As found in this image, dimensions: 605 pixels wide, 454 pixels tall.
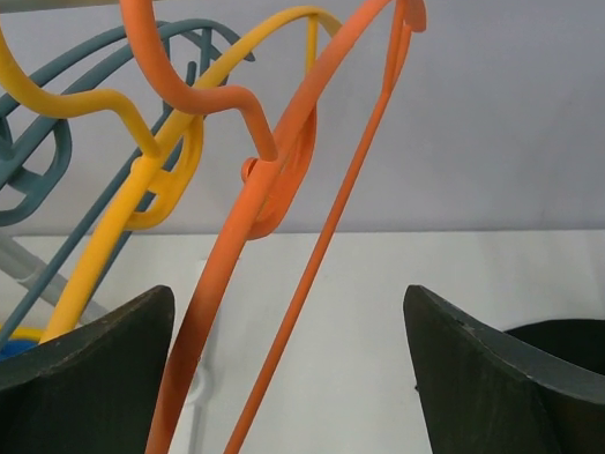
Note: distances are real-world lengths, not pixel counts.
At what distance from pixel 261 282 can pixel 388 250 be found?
19.5 centimetres

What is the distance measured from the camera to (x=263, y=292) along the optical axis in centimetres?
66.8

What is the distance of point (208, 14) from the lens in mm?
425

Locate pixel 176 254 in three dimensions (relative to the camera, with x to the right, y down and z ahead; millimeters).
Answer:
(-204, 45, 730)

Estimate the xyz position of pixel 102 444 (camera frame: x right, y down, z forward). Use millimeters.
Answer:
(-42, 45, 92)

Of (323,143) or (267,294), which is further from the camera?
(267,294)

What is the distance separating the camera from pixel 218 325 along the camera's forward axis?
2.134 feet

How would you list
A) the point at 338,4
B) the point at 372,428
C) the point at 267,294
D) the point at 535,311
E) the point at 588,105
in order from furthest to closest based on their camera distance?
the point at 267,294
the point at 535,311
the point at 372,428
the point at 588,105
the point at 338,4

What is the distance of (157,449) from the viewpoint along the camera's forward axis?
12.8 cm

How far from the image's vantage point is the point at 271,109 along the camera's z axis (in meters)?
0.517

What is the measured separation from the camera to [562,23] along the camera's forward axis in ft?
1.324

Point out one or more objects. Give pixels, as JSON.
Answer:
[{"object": "red-orange hanger", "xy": [281, 178]}]

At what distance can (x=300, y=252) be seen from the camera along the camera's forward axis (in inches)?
27.36

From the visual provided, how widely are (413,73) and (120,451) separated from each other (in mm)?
444

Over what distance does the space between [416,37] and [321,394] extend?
1.406ft

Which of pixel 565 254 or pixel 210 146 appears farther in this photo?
pixel 565 254

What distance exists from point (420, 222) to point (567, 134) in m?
0.229

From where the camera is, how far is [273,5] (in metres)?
0.413
